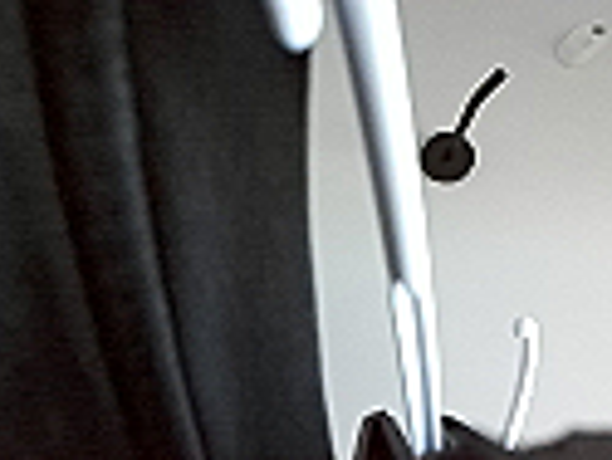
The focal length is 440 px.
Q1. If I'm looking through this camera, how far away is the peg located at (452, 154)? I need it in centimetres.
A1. 36.5 centimetres.

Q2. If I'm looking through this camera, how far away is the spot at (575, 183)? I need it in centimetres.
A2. 35.9 centimetres.

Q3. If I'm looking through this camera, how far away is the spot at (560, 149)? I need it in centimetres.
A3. 36.0 centimetres.

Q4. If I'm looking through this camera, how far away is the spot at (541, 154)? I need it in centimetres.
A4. 36.1 centimetres.

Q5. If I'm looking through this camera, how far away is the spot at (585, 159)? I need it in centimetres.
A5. 35.9 centimetres.

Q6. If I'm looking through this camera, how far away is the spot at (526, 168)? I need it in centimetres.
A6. 36.2 centimetres.

